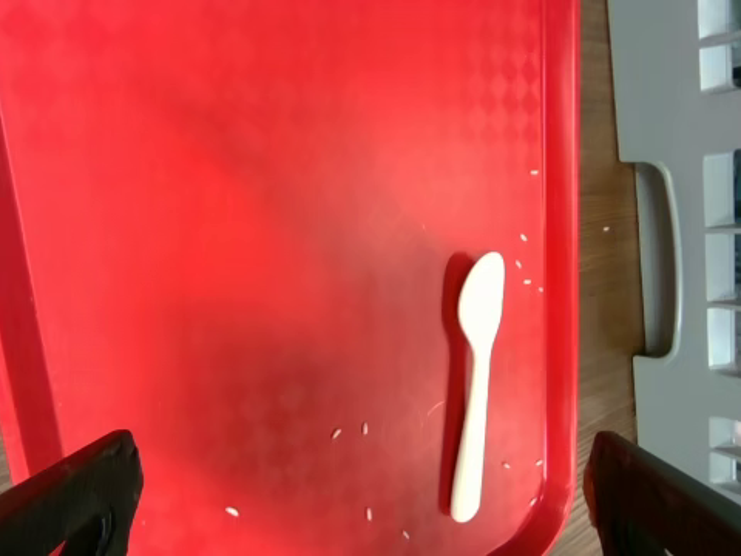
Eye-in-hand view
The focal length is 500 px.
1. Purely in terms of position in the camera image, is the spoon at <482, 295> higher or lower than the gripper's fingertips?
higher
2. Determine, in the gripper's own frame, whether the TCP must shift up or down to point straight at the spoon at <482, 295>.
down
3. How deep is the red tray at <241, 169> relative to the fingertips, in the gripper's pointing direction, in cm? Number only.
13.4
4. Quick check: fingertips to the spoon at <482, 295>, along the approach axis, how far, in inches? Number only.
6.8
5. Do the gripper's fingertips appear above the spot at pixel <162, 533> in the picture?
yep
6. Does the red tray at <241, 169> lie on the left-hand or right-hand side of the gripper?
left
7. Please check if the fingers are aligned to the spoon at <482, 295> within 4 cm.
nope
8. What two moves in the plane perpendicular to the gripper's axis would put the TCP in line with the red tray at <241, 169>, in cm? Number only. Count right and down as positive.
(-5.2, -2.2)
